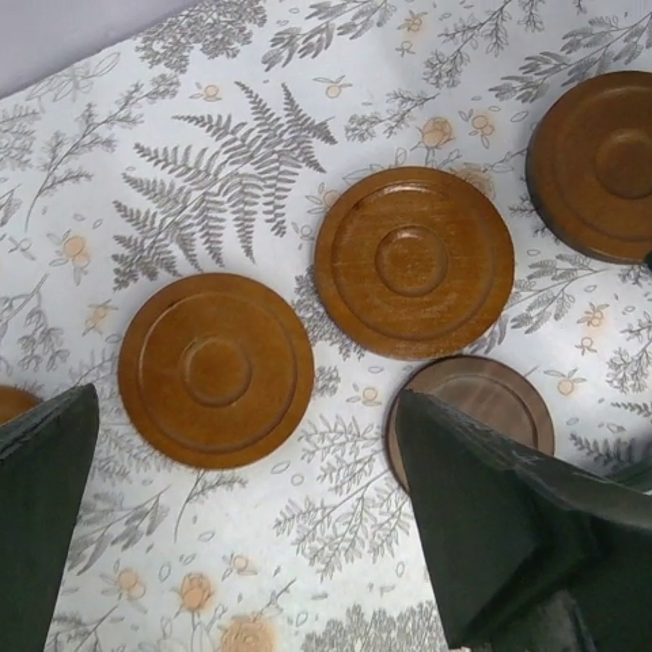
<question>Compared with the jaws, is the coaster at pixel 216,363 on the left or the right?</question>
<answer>left</answer>
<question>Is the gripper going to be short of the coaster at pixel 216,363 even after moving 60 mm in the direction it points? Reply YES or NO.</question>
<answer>YES.</answer>
